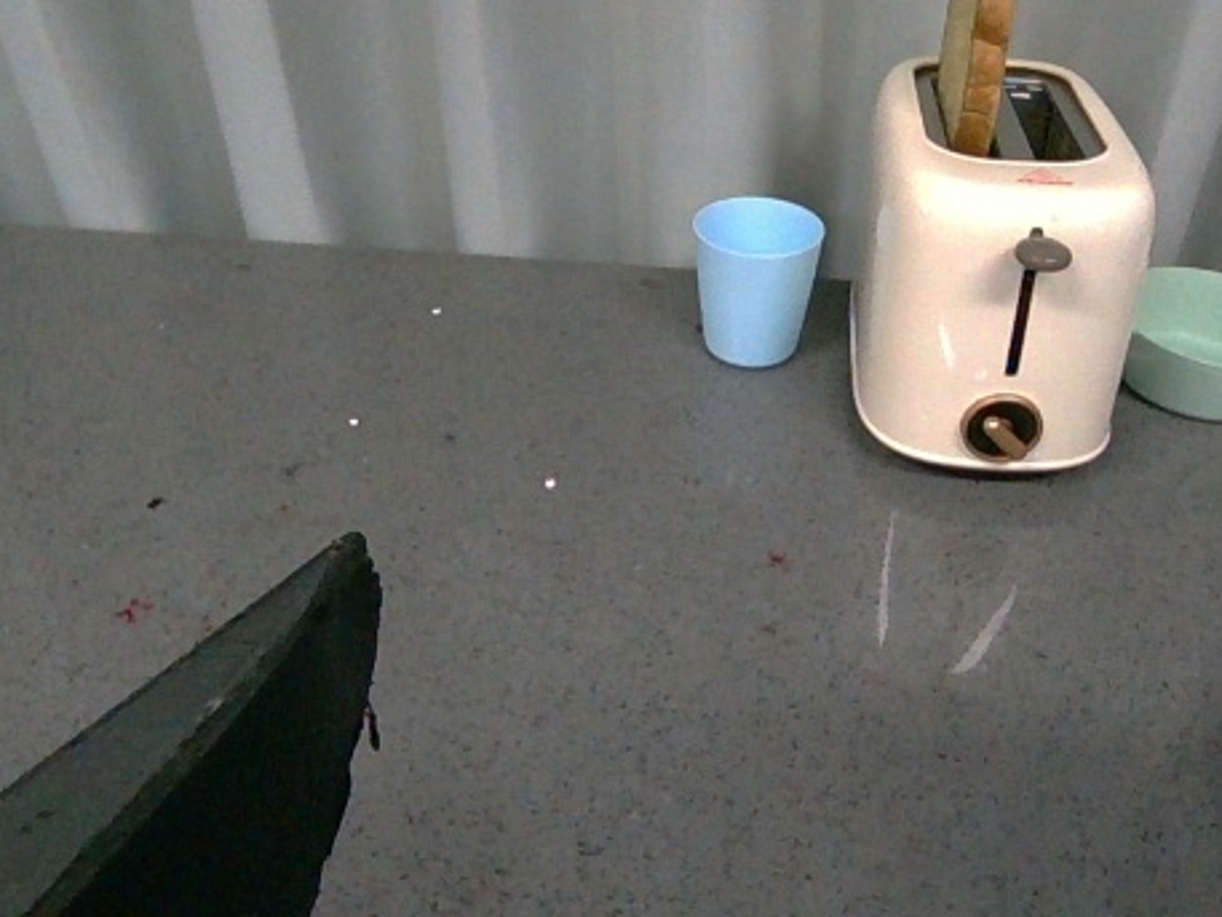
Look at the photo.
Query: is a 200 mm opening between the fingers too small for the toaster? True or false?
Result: false
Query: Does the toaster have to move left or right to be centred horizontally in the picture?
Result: left
